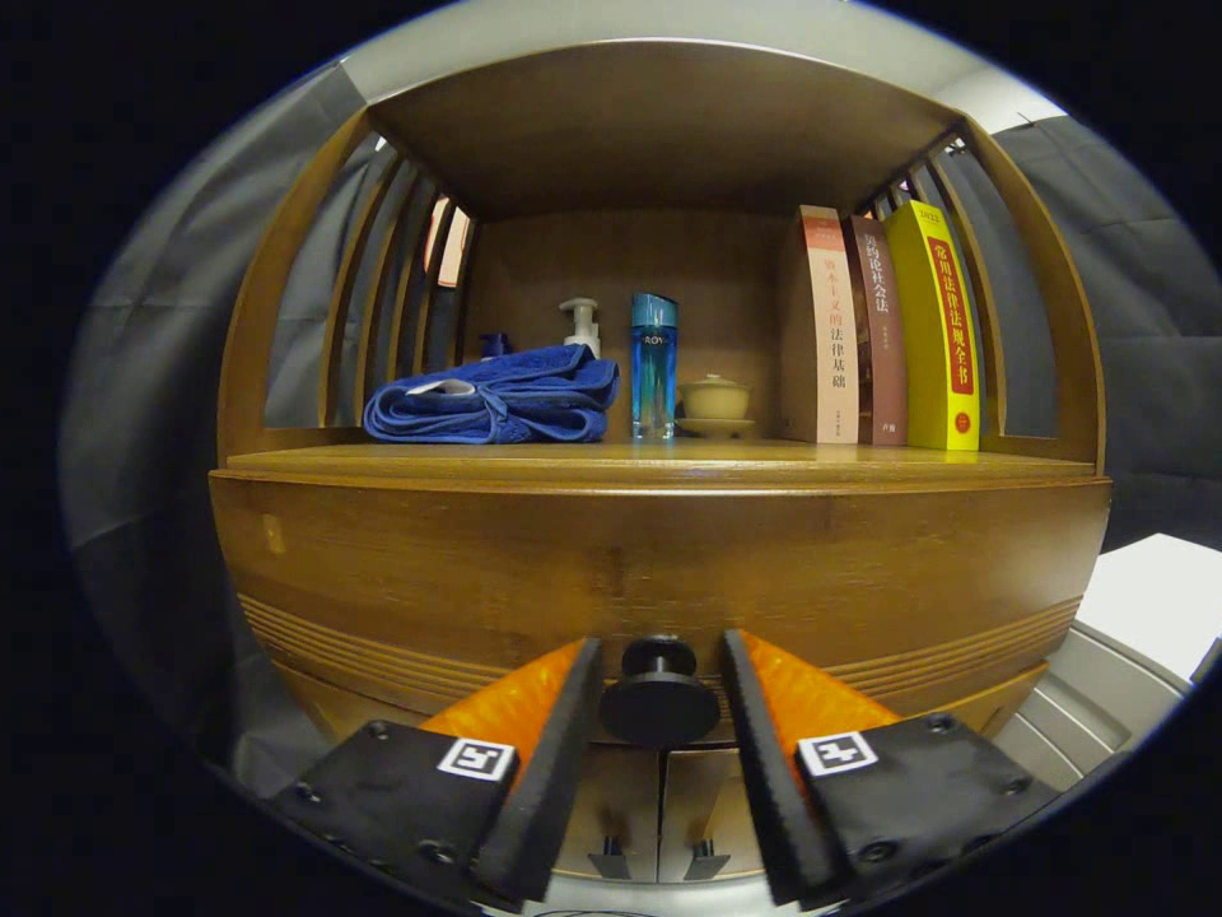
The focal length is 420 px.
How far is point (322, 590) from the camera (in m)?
0.15
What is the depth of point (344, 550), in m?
0.15
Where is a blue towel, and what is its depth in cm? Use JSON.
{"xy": [532, 396], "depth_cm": 26.7}
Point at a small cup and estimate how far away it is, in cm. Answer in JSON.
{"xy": [713, 396], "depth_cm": 43.3}
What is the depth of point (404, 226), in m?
0.31
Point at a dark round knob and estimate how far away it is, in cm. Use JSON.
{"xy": [657, 708], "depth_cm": 11.3}
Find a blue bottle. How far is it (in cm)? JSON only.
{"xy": [651, 307], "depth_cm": 43.5}
